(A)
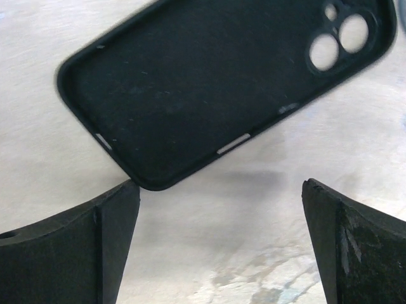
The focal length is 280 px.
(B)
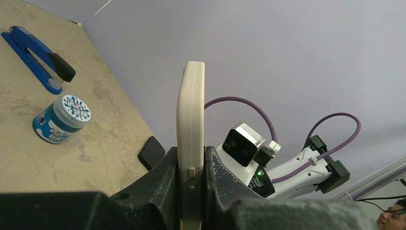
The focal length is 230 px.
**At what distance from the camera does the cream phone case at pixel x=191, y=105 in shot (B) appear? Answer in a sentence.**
From the lens, the cream phone case at pixel x=191, y=105 in shot (B) is about 0.099 m away.

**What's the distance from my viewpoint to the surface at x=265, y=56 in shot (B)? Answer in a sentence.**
The picture puts the surface at x=265, y=56 in shot (B) at a depth of 0.750 m.

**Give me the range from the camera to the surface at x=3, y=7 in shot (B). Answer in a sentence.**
The distance from the camera to the surface at x=3, y=7 in shot (B) is 0.507 m.

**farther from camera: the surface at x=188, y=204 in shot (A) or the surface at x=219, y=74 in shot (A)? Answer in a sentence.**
Checking the surface at x=188, y=204 in shot (A) against the surface at x=219, y=74 in shot (A), the farther from the camera turns out to be the surface at x=188, y=204 in shot (A).

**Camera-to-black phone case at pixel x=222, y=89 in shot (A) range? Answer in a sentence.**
The estimated depth of the black phone case at pixel x=222, y=89 in shot (A) from the camera is 0.137 m.

